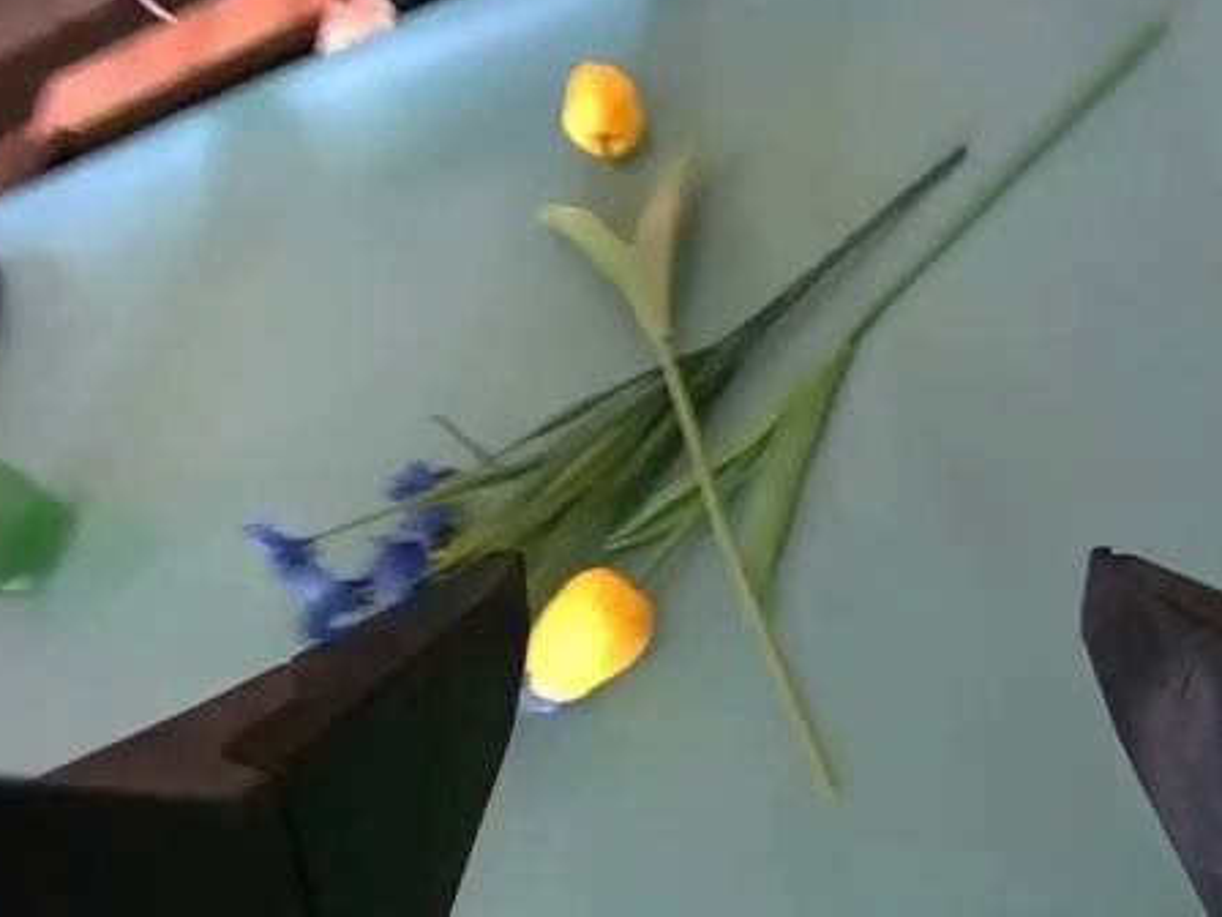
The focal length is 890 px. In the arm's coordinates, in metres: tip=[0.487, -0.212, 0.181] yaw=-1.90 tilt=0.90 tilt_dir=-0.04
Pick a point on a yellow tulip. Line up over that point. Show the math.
Yellow tulip: pixel (604, 113)
Going straight down, the gripper lands at: (975, 771)
Gap right in the image: about -0.118 m
Gap up in the image: about 0.272 m
Image right, in the arm's axes = (cos(yaw), sin(yaw)) = (cos(-1.90), sin(-1.90)) = (-0.323, -0.946)
Image up, in the arm's axes = (-sin(yaw), cos(yaw)) = (0.946, -0.323)
Move = gap right * image right + gap up * image up = -0.118 * (-0.323, -0.946) + 0.272 * (0.946, -0.323) = (0.295, 0.024) m
Goal = tip + move = (0.487, -0.212) + (0.295, 0.024) = (0.782, -0.188) m
Length of the move = sqrt(0.295^2 + 0.024^2) = 0.296 m
Lined up to begin with (within 0.02 m)? 0.296 >= 0.02, so no
